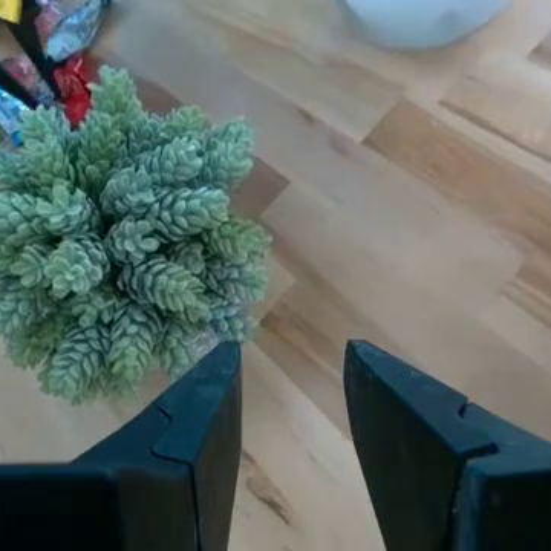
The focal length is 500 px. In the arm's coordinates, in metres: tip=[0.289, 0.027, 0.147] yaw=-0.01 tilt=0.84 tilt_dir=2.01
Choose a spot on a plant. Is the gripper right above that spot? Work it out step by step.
Plant: pixel (118, 257)
Where the gripper would land: (415, 422)
Gap right in the image ≈ -0.090 m
Gap up in the image ≈ 0.056 m
Image right, in the arm's axes = (cos(yaw), sin(yaw)) = (cos(-0.01), sin(-0.01)) = (1.000, -0.010)
Image up, in the arm's axes = (-sin(yaw), cos(yaw)) = (0.010, 1.000)
Move = gap right × image right + gap up × image up = -0.090 × (1.000, -0.010) + 0.056 × (0.010, 1.000) = (-0.089, 0.057) m
Target = tip + move = (0.289, 0.027) + (-0.089, 0.057) = (0.200, 0.084) m
Distance to move = √((-0.089)² + 0.057²) = 0.106 m
Lined up (within 0.02 m)? 0.106 ≥ 0.02, so no
